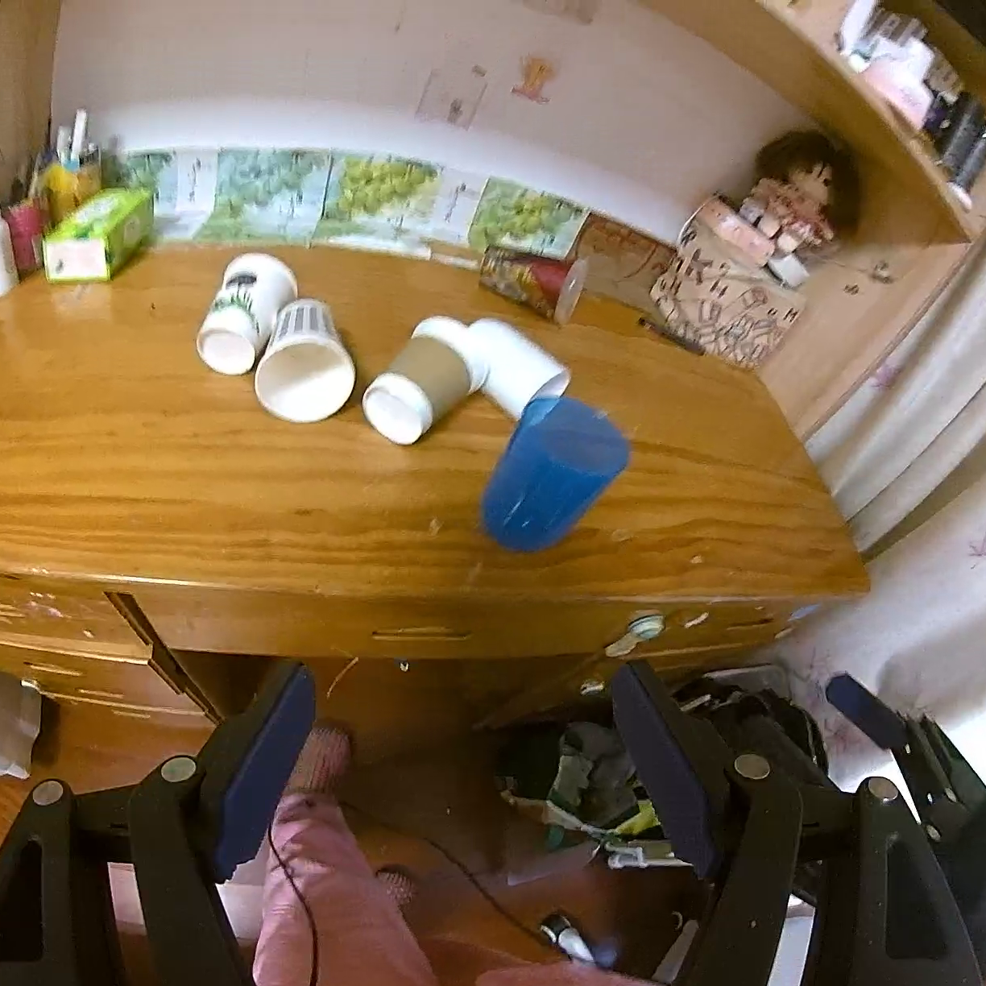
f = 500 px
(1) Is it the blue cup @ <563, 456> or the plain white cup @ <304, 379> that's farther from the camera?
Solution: the plain white cup
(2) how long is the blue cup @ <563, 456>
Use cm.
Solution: 11 centimetres
